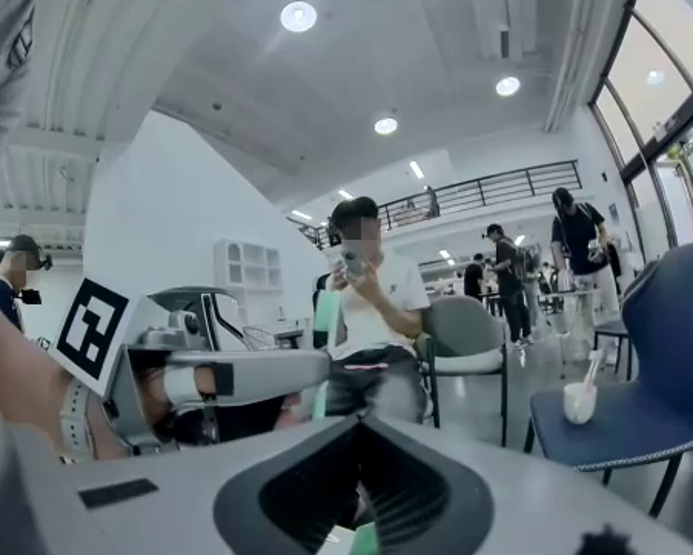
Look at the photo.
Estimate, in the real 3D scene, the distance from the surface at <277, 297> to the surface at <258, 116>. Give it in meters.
4.3 m

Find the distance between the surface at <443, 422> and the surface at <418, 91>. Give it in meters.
6.1 m

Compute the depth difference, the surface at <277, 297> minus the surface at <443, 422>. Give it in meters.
2.2 m

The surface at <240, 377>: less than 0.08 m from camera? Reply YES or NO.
NO

